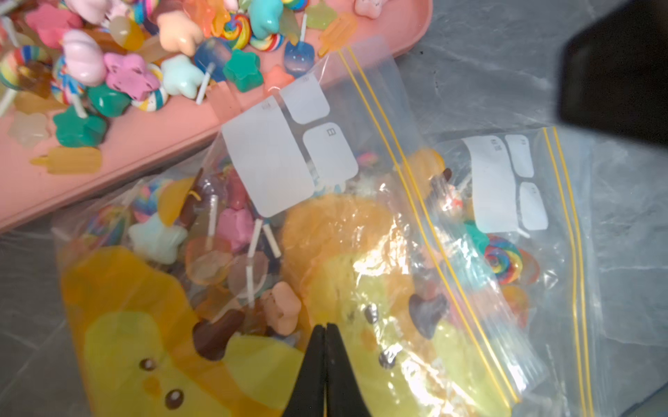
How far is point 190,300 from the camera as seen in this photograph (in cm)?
10.0

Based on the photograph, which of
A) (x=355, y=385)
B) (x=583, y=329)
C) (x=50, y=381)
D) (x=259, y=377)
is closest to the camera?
(x=355, y=385)

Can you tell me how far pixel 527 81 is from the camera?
17.1cm

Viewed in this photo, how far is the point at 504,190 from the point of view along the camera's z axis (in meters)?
0.131

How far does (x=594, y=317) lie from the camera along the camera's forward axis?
0.149 m

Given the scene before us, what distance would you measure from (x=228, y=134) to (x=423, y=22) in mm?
148

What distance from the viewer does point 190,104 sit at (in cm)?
14.6

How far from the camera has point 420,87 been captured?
6.43 inches

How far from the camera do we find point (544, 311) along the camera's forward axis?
14.4cm

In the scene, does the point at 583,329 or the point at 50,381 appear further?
the point at 583,329

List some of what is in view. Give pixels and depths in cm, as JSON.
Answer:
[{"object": "yellow toy", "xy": [144, 325], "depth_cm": 9.8}, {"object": "ziploc bag", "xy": [289, 224], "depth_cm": 10.4}]

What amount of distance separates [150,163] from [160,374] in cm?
10.1

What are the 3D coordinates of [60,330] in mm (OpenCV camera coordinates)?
(-146, 65, 128)

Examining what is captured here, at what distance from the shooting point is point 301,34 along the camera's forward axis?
153 millimetres

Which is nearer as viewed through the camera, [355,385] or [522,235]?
[355,385]

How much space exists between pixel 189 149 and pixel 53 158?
0.076m

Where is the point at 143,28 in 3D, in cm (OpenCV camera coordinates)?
(-10.5, -9.5, 13.4)

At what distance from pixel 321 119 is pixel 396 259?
0.070 metres
